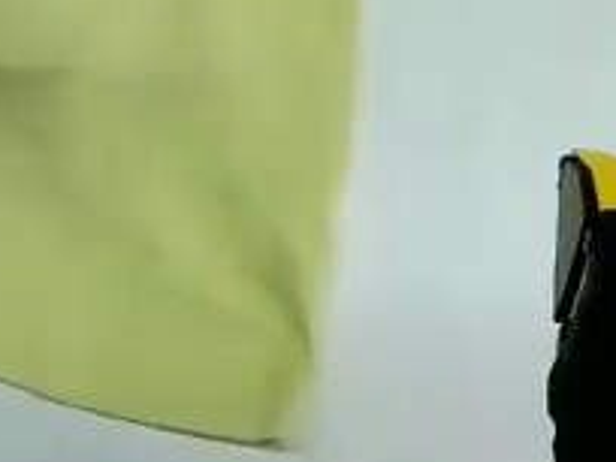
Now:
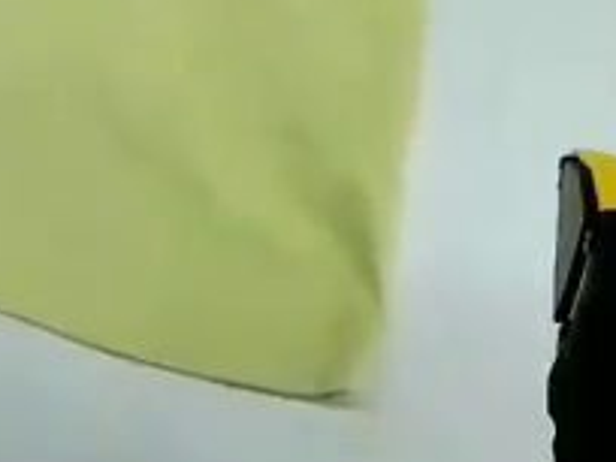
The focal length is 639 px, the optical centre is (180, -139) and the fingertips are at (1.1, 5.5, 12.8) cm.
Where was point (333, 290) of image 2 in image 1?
[267, 345]
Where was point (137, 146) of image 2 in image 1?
[79, 209]
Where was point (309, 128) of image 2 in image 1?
[243, 188]
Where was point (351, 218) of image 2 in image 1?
[283, 279]
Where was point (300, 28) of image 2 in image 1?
[233, 93]
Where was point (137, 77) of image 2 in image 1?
[78, 143]
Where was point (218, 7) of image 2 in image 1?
[154, 74]
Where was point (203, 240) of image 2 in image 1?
[142, 297]
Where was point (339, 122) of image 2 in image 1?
[273, 181]
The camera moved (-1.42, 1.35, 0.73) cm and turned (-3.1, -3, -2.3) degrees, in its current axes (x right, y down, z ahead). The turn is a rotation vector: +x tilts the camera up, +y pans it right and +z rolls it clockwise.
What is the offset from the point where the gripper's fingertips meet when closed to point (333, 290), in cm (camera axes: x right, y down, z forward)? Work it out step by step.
Match in image 1: (267, 345)
Lens distortion: too large to triangulate
Depth by eye ≈ 13.9 cm
Right of the camera ≈ 4.1 cm
Down from the camera ≈ 11.5 cm
From the fingertips = (right, down, depth) - fingertips = (4.1, 11.5, 13.9) - (1.1, 5.5, 12.8) = (3.0, 6.0, 1.1) cm
Between the fingers? no
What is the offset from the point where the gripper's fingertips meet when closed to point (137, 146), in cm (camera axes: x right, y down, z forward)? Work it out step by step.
Match in image 1: (79, 209)
Lens distortion: too large to triangulate
Depth by eye ≈ 18.4 cm
Right of the camera ≈ -1.3 cm
Down from the camera ≈ 8.8 cm
From the fingertips = (right, down, depth) - fingertips = (-1.3, 8.8, 18.4) - (1.1, 5.5, 12.8) = (-2.4, 3.3, 5.6) cm
Between the fingers? no
